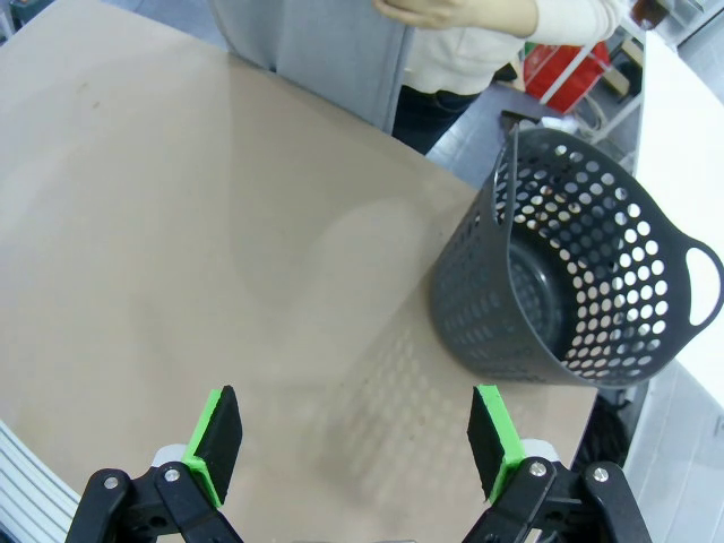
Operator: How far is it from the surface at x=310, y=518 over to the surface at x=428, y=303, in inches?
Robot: 10.9 inches.
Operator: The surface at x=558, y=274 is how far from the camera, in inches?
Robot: 20.0 inches.
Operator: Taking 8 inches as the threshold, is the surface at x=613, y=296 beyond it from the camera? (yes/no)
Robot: Yes.
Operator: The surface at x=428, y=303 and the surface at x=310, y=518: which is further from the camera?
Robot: The surface at x=428, y=303.
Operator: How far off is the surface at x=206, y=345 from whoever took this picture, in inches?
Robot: 16.2 inches.
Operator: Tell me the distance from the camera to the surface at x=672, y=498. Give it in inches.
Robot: 40.6 inches.
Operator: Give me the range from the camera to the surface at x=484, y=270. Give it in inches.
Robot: 12.3 inches.
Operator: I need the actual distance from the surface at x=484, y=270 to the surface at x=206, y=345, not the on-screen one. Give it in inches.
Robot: 11.4 inches.
